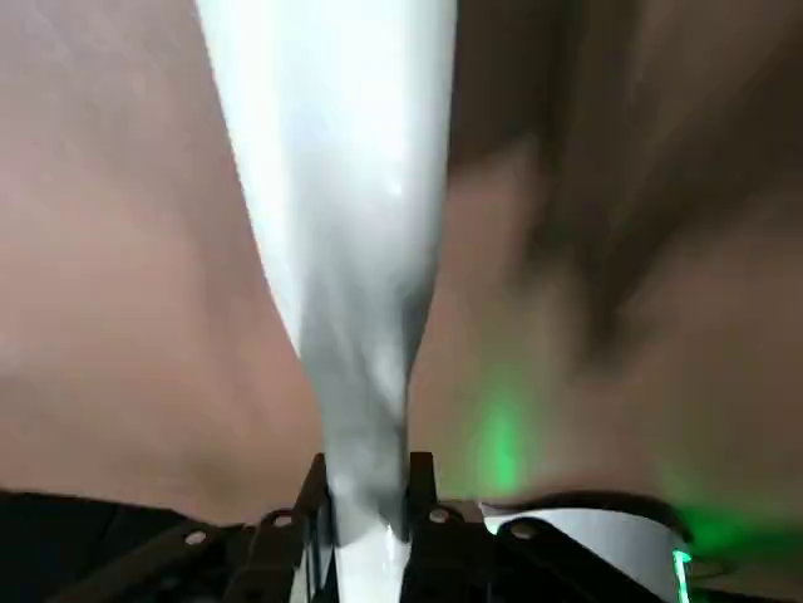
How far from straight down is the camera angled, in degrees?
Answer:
50
